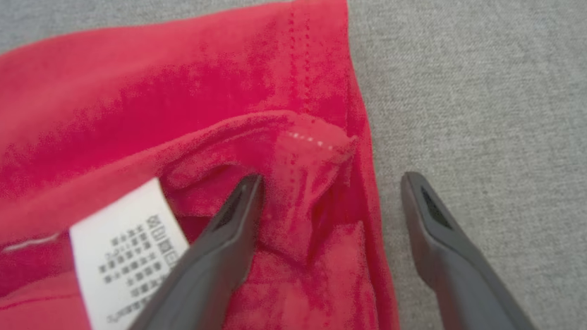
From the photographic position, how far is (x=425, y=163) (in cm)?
10.8

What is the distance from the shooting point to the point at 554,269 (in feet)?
0.298

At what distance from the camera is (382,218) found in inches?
4.09

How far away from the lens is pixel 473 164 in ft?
0.346

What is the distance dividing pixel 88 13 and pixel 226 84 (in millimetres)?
83

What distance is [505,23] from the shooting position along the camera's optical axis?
0.125m

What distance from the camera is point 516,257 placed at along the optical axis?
0.308ft

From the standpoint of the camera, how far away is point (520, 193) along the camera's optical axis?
10.0 centimetres

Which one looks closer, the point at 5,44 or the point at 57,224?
the point at 57,224

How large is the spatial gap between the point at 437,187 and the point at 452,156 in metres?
0.012

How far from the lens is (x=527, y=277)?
91 mm

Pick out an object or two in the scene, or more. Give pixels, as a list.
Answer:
- white care label (125, 261)

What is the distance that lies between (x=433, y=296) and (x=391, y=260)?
0.016 m

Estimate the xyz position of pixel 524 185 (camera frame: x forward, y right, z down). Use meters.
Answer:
(0.101, 0.073, 0.006)

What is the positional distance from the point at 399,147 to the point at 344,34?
42 mm

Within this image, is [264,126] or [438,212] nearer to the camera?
[438,212]

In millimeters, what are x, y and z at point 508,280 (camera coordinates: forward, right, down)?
(92, 63, 34)
